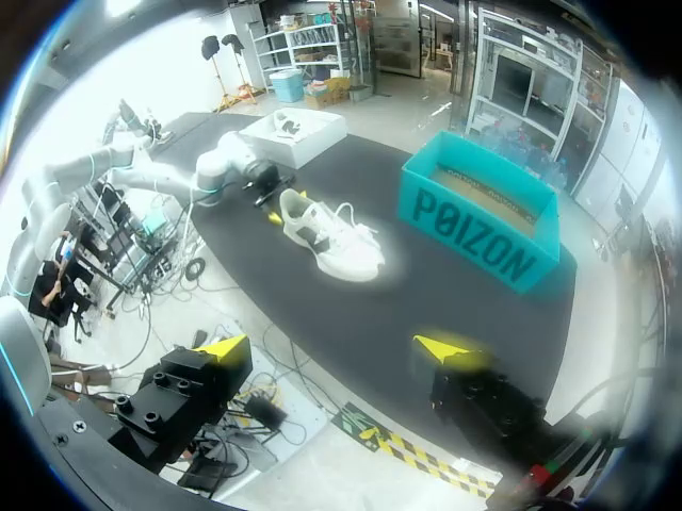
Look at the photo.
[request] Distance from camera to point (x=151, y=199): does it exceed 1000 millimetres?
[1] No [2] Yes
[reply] 2
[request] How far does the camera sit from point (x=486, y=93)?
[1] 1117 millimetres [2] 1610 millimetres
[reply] 2
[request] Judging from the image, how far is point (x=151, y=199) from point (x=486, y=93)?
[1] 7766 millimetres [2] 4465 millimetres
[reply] 2
